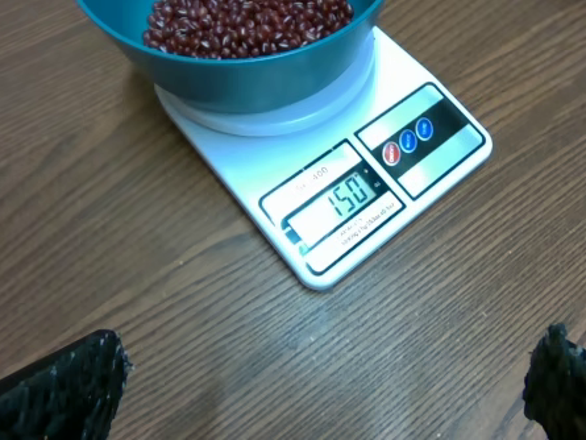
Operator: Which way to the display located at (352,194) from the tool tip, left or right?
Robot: I'm going with right.
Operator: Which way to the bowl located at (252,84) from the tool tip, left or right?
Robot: I'm going with left.
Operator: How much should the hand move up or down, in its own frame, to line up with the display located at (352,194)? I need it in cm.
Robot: It's 3.2 cm down.
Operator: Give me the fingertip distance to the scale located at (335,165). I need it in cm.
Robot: I'd put it at 16.9 cm.
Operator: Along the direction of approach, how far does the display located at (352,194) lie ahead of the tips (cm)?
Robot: That'd be 15.6 cm.
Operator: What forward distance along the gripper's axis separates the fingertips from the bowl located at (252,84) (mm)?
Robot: Roughly 131 mm ahead of the tips.
